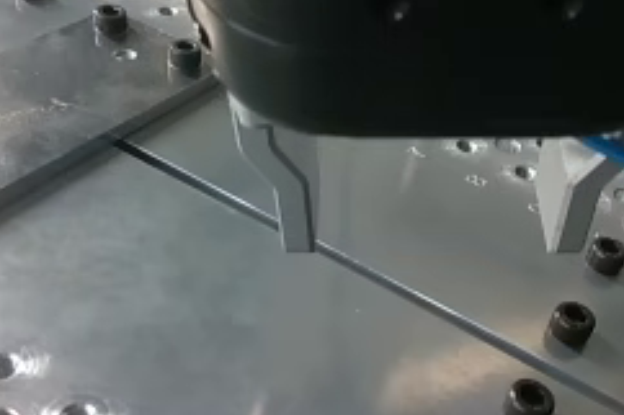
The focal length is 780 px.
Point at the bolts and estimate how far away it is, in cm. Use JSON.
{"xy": [573, 320], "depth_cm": 19.1}
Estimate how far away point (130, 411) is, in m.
0.152
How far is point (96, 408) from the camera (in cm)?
15.1
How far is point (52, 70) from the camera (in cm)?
23.1
